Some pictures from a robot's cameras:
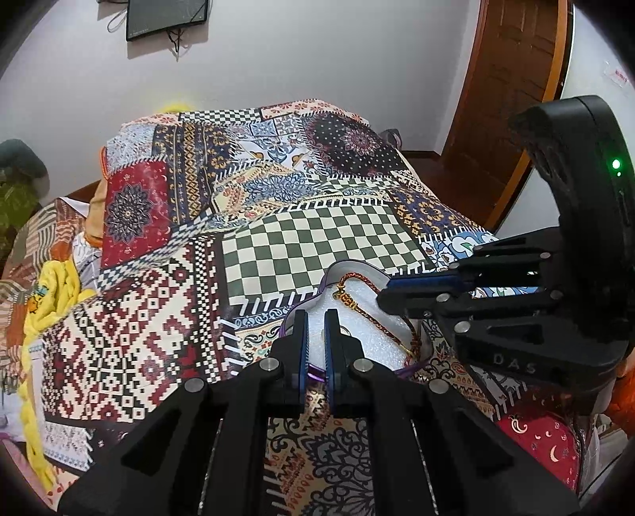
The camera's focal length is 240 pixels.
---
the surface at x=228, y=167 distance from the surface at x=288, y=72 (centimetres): 101.9
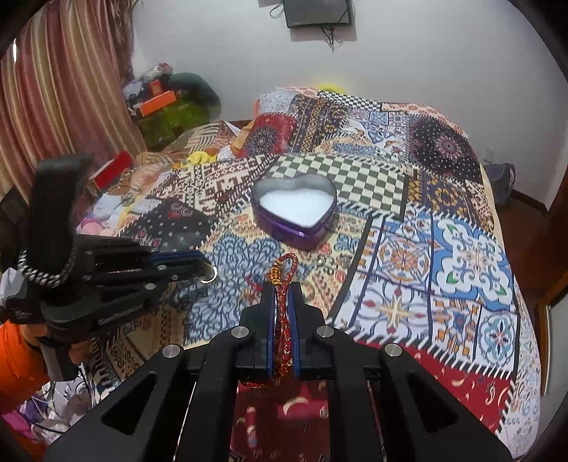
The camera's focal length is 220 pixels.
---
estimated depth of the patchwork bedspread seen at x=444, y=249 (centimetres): 19.8
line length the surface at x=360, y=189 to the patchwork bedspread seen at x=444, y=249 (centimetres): 14.0
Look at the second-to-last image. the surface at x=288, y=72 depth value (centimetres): 102.7
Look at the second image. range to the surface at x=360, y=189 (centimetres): 28.4
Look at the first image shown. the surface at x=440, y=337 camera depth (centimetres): 18.2
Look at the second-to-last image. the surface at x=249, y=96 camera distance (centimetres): 105.4
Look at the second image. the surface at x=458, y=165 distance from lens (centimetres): 42.7
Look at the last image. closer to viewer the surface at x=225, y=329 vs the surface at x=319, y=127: surface at x=225, y=329
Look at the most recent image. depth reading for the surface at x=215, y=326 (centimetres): 16.0
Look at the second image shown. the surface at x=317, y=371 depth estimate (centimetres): 6.5
